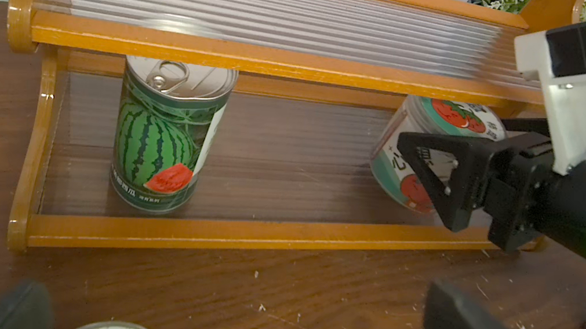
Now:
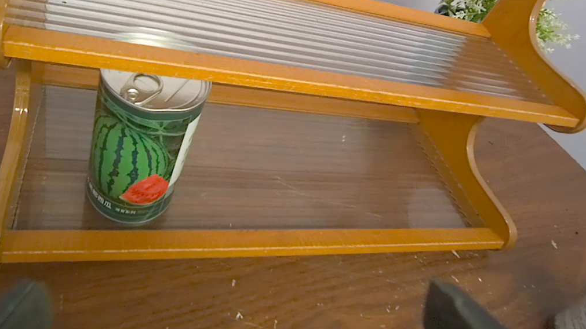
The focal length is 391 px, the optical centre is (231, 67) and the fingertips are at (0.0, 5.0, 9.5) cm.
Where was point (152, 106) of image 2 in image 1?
[178, 94]
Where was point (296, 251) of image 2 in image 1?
[320, 245]
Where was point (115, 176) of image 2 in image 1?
[140, 164]
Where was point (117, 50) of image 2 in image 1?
[144, 37]
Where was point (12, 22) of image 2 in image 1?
[40, 7]
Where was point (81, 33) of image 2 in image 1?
[107, 19]
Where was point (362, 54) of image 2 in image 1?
[392, 44]
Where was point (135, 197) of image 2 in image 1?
[159, 185]
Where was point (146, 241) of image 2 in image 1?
[169, 230]
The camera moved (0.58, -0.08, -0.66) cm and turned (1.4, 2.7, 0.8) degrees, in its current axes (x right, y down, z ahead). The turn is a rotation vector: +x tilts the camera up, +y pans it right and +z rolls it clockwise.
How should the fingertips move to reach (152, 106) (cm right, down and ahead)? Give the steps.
Match in image 1: (178, 94)
Lens distortion: small
With the camera's turn undone = (178, 94) rotated by (-1.4, -2.7, -0.8) degrees = (159, 105)
Disparity in x = 159 - 152 = 7 px, too small to triangulate
Depth ≈ 24.2 cm
Right of the camera ≈ -4.9 cm
Down from the camera ≈ 2.2 cm
Offset = (right, down, depth) - fingertips = (-4.9, 2.2, 24.2) - (0.0, 5.0, 9.5) = (-4.9, -2.8, 14.7) cm
Between the fingers? no
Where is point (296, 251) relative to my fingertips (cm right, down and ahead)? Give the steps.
Match in image 1: (320, 245)
Lens distortion: small
With the camera's turn undone = (320, 245) rotated by (-1.4, -2.7, -0.8) degrees = (304, 254)
Disparity in x = 304 - 296 = 8 px, too small to triangulate
Depth ≈ 33.0 cm
Right of the camera ≈ 5.5 cm
Down from the camera ≈ 14.5 cm
Offset = (right, down, depth) - fingertips = (5.5, 14.5, 33.0) - (0.0, 5.0, 9.5) = (5.5, 9.5, 23.5) cm
Between the fingers? no
